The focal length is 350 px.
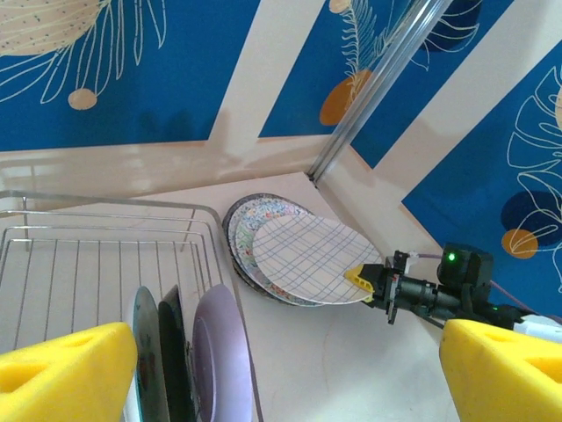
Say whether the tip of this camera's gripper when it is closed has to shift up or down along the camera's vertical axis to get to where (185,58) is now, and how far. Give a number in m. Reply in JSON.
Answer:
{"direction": "up", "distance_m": 0.262}

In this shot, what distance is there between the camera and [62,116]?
1.565 feet

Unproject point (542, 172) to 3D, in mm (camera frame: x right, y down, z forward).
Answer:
(483, -70, 633)

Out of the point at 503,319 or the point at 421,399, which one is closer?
the point at 503,319

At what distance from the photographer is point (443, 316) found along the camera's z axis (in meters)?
0.532

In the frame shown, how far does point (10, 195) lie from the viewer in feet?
1.492

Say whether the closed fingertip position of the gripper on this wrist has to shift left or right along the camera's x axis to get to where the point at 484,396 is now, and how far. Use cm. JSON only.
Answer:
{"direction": "right", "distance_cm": 4.3}

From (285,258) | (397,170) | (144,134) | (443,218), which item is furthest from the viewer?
(397,170)

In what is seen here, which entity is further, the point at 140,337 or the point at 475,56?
the point at 475,56

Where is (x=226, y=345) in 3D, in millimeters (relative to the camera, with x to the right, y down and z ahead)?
(-56, 139, 357)

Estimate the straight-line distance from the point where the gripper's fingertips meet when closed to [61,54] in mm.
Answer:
476

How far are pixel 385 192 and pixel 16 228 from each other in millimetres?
760

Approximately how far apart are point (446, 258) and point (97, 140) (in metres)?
0.575

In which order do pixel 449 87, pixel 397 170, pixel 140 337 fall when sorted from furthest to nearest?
1. pixel 397 170
2. pixel 449 87
3. pixel 140 337

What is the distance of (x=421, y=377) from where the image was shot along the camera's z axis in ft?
2.261

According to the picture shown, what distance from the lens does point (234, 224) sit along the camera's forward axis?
694 millimetres

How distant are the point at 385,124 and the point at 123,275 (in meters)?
0.666

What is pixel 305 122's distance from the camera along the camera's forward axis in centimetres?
81.4

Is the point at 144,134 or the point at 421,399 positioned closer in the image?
the point at 144,134

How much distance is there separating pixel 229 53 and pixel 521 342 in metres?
0.565

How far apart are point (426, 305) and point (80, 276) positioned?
53.1cm

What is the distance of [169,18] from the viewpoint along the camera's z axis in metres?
0.452

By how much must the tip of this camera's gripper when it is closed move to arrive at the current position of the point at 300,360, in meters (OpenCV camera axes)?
(0.032, 0.225, 0.505)

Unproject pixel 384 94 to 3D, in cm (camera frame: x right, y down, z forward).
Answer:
(24.8, -28.0, 83.1)

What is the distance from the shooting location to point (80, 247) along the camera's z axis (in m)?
0.541

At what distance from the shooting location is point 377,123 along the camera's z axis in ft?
2.823

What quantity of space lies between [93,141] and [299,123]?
1.440 feet
